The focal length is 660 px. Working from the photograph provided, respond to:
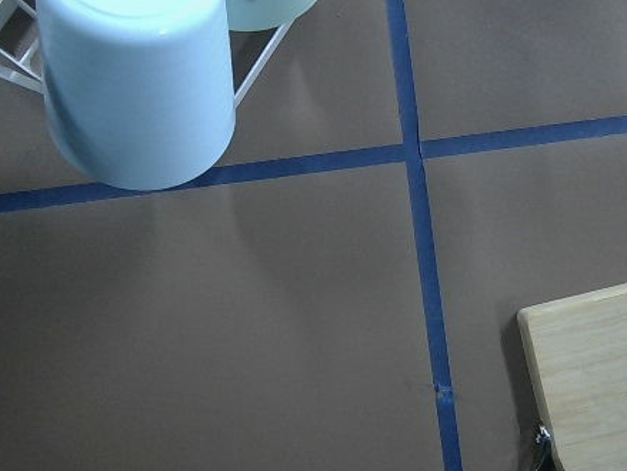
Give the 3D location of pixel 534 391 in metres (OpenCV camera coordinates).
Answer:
(0.119, 0.084, 0.354)

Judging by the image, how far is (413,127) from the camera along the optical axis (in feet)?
1.184

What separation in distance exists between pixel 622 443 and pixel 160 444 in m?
0.248

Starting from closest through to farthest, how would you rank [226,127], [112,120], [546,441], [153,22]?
1. [153,22]
2. [112,120]
3. [226,127]
4. [546,441]

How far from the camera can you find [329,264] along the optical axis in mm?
363

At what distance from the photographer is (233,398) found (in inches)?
14.39

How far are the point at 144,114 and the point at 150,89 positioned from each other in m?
0.012

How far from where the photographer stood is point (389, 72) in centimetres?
36.1

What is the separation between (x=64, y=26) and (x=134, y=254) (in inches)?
7.06

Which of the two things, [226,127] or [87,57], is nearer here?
[87,57]

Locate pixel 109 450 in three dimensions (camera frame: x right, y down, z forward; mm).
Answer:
(-110, 116, 368)

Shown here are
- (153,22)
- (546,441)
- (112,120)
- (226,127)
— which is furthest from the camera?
(546,441)

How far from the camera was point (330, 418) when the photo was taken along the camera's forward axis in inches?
14.33

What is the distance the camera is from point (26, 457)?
369 millimetres

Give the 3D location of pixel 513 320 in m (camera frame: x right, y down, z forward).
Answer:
(0.110, 0.047, 0.360)

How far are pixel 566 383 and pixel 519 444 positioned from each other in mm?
44

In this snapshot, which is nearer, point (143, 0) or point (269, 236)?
point (143, 0)

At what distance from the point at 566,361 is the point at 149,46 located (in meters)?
0.264

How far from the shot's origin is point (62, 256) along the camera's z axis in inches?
14.46

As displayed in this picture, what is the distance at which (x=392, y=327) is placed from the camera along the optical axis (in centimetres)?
36.2

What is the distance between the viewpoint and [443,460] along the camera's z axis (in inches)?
14.27

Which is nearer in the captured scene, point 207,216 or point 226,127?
point 226,127

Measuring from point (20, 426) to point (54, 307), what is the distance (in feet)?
0.219
